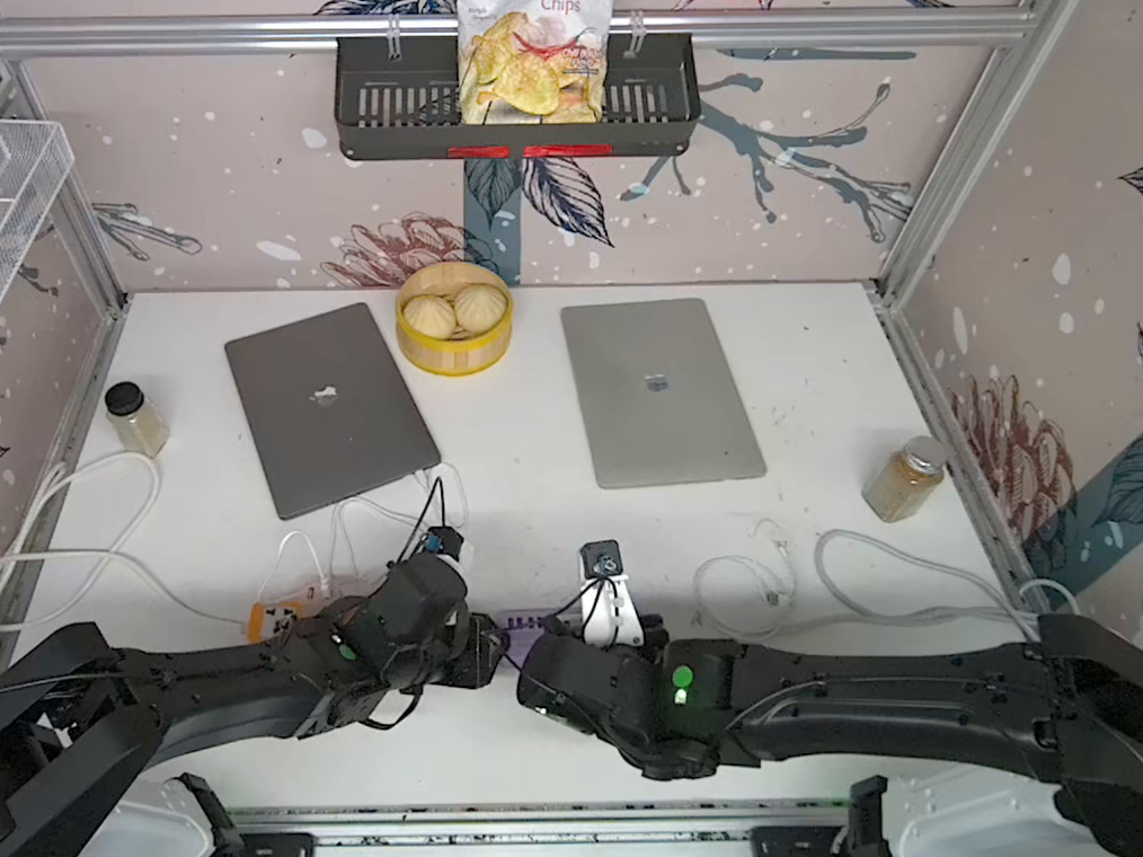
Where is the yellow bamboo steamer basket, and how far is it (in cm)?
(454, 318), 113.1 cm
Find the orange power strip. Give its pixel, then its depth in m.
(266, 615), 0.881 m
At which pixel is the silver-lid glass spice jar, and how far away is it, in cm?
(904, 480), 92.7 cm
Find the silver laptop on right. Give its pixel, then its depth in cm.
(658, 396), 109.1 cm
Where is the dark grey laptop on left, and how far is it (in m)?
(331, 417), 1.080 m
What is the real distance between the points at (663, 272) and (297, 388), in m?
0.58
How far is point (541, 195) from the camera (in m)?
1.18
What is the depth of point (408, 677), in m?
0.72
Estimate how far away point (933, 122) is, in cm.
109.3
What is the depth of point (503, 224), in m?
1.21
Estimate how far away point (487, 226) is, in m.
1.21
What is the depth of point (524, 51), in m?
0.87
